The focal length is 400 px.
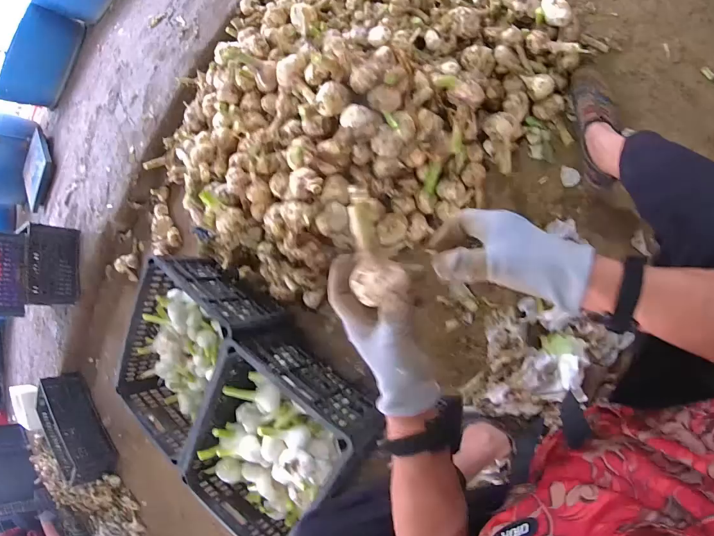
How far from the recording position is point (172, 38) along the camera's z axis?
3.230ft

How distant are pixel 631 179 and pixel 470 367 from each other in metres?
0.46

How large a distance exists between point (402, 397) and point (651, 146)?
0.41 metres

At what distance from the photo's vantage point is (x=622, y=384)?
39.5 centimetres

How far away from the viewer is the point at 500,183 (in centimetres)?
70.1

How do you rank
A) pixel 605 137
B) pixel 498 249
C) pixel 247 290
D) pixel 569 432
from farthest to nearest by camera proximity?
pixel 247 290, pixel 605 137, pixel 569 432, pixel 498 249

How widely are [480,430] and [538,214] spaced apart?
1.307ft

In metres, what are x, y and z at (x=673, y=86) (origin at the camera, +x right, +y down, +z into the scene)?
(0.606, -0.324, 0.511)

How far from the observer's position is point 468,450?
1.920ft

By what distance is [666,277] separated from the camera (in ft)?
0.78

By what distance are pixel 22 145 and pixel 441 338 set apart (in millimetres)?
2055

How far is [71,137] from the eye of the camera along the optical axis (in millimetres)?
1300

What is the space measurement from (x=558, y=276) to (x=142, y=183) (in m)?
1.12

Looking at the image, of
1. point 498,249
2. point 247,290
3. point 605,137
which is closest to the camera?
point 498,249

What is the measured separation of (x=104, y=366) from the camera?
1265 mm

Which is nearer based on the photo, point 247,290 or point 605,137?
point 605,137

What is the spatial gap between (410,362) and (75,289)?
129.1 cm

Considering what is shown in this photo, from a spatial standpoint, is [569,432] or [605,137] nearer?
[569,432]

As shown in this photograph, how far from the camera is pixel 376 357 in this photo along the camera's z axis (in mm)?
362

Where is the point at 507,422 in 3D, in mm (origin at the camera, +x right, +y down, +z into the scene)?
(267, 288, 643)

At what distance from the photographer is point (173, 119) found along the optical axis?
967 mm

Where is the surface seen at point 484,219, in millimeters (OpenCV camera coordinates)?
(107, -39, 317)

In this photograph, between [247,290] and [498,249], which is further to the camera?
[247,290]
